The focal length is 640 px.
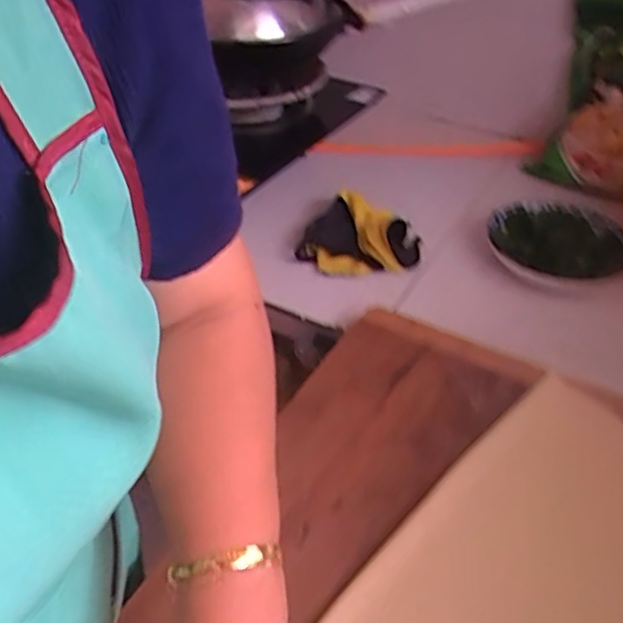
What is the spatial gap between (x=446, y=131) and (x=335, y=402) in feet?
2.087

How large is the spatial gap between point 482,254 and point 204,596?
64.8 centimetres

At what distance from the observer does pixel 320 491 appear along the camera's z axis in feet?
1.730

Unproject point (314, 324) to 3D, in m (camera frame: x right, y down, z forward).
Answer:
(0.004, 0.016, 0.755)

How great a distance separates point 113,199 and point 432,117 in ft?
3.095

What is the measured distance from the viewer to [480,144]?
40.40 inches

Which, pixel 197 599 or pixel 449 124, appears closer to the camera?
pixel 197 599

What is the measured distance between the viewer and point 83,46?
0.178m

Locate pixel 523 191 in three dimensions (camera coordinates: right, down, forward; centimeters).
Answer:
(31.3, -17.6, 93.9)

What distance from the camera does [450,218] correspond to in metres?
0.970

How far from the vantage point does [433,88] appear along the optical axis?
1.056 metres

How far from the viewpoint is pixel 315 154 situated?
112.7 cm

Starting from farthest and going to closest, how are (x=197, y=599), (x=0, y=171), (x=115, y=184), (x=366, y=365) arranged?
(x=366, y=365), (x=197, y=599), (x=115, y=184), (x=0, y=171)

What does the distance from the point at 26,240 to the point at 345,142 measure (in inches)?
39.38

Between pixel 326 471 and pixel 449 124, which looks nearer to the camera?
pixel 326 471

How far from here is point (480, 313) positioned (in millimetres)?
889

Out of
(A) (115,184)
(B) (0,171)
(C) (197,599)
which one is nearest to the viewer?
(B) (0,171)

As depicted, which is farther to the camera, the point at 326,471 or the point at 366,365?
the point at 366,365

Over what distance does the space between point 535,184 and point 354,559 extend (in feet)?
2.196

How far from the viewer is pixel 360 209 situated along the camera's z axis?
83.7 centimetres

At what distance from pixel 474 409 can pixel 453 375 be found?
0.046 m

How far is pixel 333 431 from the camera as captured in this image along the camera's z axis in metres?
0.569

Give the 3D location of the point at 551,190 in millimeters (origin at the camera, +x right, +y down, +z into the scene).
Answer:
(355, -178, 943)
